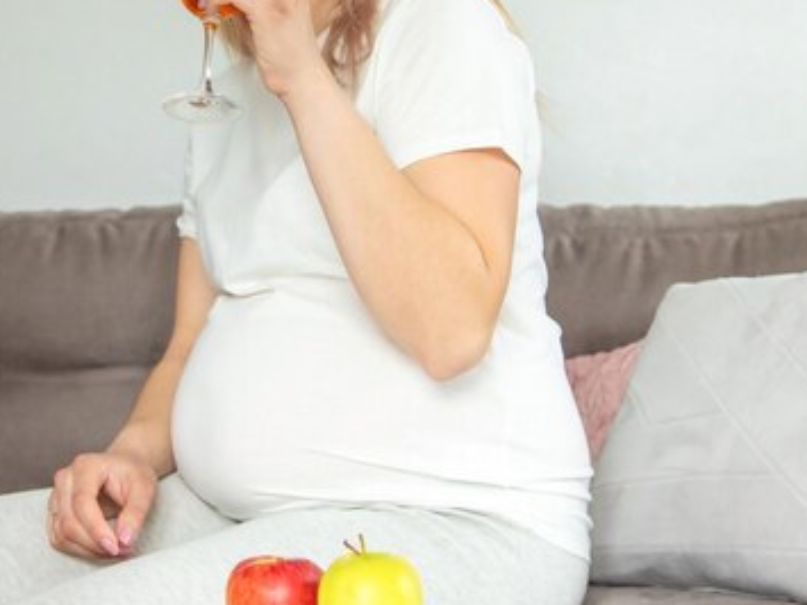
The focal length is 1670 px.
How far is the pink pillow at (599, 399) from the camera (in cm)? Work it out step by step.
Endpoints: (596, 352), (596, 458)
Physical size ≈ 12.8 cm
Apparent size = 458 - 352 = 106 px
Distance from the camera = focal length · physical size / apparent size = 1670 · 12.8 / 106 = 201.7 cm
